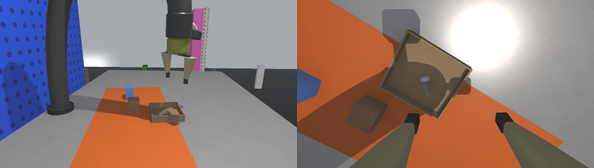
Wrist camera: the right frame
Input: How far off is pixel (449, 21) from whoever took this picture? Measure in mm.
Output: 233mm.
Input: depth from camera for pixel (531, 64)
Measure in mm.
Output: It's roughly 247mm from the lens.
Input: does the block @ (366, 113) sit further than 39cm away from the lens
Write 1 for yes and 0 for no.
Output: 0
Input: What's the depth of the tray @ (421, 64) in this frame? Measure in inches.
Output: The depth is 9.9in.
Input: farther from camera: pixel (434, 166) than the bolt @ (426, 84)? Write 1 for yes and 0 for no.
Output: 1
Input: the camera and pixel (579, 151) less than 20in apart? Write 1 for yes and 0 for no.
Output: 1
